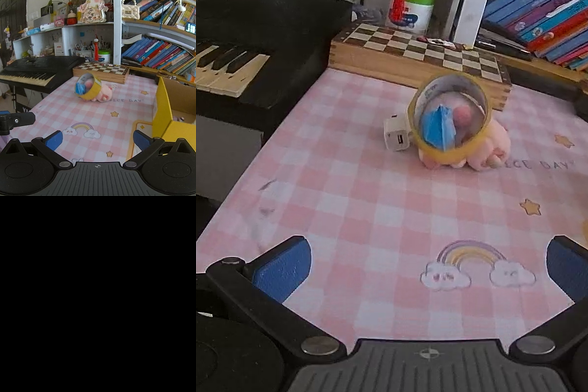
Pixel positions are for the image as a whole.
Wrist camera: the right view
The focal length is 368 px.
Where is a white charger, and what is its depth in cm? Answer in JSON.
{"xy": [398, 135], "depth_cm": 40.4}
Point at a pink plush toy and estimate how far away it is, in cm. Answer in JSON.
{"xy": [485, 147], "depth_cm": 38.8}
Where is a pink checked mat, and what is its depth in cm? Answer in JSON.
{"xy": [352, 199], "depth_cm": 33.5}
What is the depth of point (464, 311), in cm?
26.3
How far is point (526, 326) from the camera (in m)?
0.26
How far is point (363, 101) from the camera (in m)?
0.49
